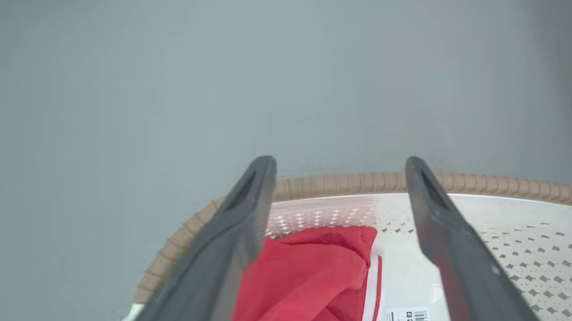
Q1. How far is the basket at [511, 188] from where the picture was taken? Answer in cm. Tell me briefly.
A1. From where the picture was taken, the basket at [511, 188] is about 17.0 cm away.

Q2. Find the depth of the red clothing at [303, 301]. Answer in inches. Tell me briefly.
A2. The red clothing at [303, 301] appears at a camera distance of 8.0 in.

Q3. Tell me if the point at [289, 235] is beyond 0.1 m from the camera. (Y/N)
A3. Y

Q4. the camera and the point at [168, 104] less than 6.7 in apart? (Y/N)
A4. N

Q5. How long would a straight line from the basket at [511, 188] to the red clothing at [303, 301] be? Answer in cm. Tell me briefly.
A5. The Euclidean distance from the basket at [511, 188] to the red clothing at [303, 301] measures 14.2 cm.

